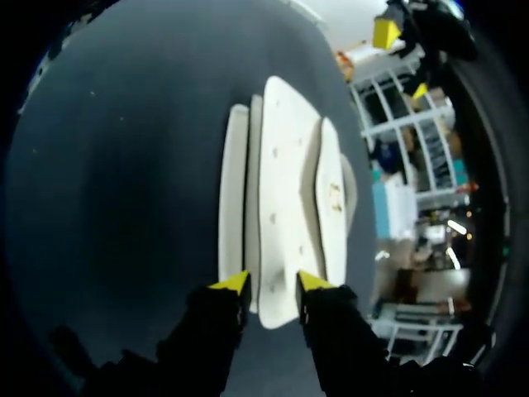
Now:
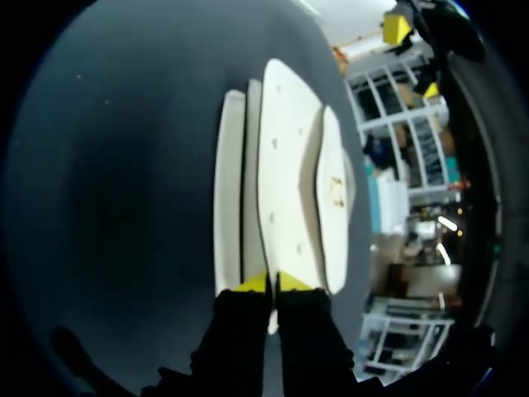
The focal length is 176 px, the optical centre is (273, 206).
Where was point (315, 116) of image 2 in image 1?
[313, 127]
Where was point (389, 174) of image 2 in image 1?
[398, 179]
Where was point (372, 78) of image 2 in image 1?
[378, 82]
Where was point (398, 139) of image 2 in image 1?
[406, 143]
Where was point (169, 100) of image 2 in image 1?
[179, 115]
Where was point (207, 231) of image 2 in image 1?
[213, 232]
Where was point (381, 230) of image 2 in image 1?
[390, 235]
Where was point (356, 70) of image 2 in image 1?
[362, 74]
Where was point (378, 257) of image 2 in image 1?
[388, 263]
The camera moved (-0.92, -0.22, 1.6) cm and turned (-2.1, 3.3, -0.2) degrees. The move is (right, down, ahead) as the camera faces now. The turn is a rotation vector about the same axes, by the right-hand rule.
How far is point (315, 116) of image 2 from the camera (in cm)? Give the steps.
Same point in image 1: (313, 127)
Lens distortion: too large to triangulate
Estimated depth ≈ 14.7 cm
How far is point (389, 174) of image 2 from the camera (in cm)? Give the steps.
Same point in image 1: (398, 179)
Lens distortion: too large to triangulate
Estimated depth ≈ 235.4 cm
